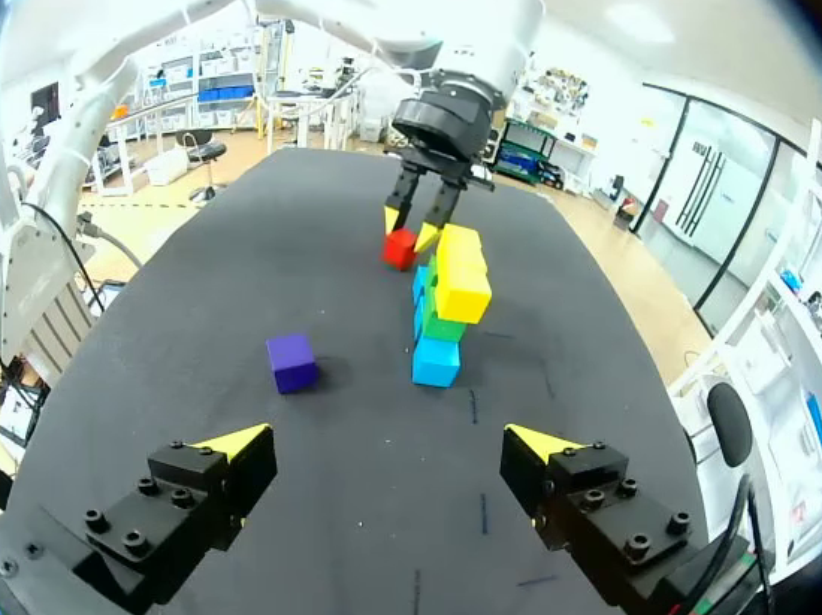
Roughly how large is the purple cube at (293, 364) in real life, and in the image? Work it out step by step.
True size ≈ 4.1 cm
Endpoints: (286, 336), (300, 390)
Size in pixels = √((300 - 286)² + (390 - 336)²) = 56 px
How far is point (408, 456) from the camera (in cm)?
20.5
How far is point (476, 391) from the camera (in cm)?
25.5
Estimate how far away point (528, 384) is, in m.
0.270
